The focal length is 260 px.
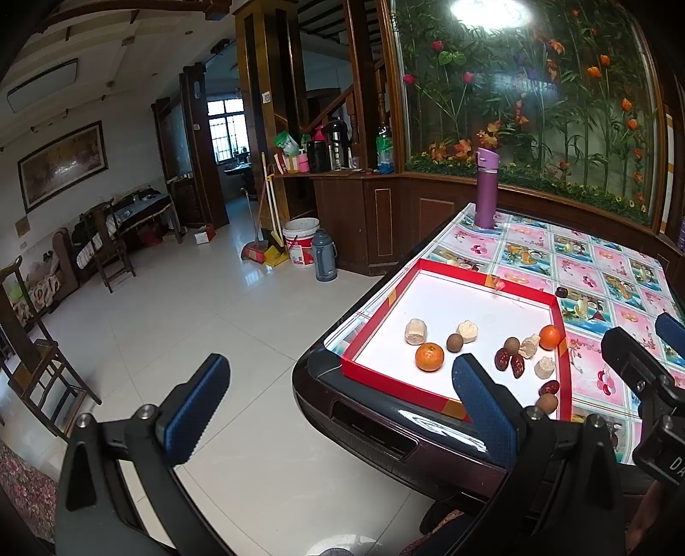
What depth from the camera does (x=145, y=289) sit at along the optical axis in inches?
81.45

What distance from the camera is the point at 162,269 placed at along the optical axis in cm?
241.2

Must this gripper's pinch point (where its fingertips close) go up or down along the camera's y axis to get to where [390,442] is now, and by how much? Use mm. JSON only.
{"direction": "down", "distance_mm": 129}

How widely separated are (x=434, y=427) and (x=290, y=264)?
6.703ft

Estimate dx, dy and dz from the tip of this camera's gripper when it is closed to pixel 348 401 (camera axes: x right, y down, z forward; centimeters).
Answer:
(1.0, 9.8, 14.0)

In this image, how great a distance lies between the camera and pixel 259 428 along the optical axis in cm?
94.7

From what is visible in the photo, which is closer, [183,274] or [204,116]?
[183,274]

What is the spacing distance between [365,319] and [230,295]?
171.3cm

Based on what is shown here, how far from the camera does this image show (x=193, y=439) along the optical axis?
67 millimetres

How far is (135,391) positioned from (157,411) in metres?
1.61

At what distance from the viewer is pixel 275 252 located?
7.442ft

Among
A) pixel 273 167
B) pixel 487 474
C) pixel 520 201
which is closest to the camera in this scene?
pixel 487 474

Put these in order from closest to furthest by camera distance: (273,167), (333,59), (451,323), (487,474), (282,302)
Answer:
1. (487,474)
2. (451,323)
3. (282,302)
4. (273,167)
5. (333,59)

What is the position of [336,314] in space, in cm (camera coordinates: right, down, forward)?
(-1.7, 19.4, 157.3)

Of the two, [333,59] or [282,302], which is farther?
[333,59]

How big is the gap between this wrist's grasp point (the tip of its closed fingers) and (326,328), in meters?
1.36

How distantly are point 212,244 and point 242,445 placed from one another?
249.0 centimetres

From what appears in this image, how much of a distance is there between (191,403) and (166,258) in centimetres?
331.8

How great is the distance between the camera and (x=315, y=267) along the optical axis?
189.8cm

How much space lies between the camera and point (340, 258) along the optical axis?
1.97 meters

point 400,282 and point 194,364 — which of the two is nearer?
point 400,282

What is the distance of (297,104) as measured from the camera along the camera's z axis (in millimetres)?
1846

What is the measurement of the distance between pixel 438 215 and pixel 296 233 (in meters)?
1.05

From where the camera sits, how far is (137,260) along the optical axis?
109.97 inches

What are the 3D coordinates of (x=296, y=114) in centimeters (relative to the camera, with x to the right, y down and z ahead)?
(-36.7, -142.7, 189.9)

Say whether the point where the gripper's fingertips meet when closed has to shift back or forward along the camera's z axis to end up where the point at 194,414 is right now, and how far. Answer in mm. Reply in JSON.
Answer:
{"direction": "back", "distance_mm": 59}

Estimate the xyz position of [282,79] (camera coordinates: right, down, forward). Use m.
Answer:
(-0.477, -1.695, 1.682)
